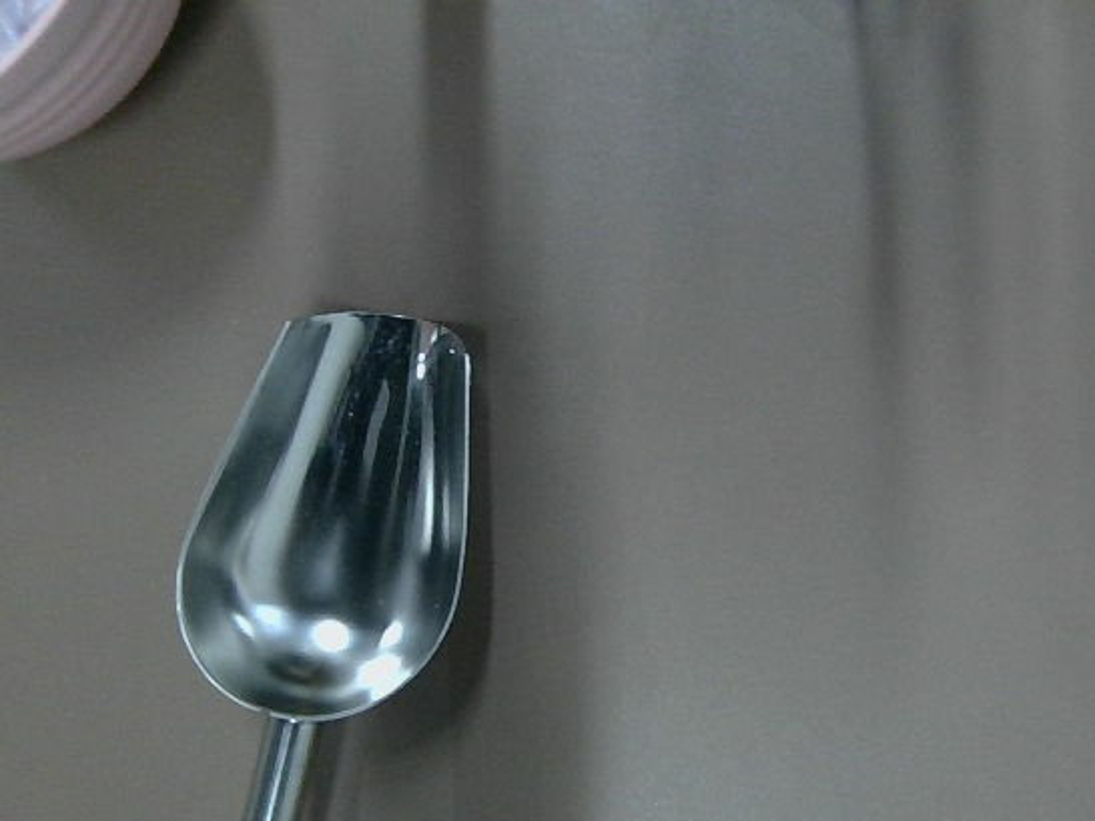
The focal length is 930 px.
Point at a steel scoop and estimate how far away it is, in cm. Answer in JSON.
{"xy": [331, 522], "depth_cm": 27.6}
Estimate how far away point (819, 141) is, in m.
0.300
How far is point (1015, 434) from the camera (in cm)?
29.4
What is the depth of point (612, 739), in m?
0.302
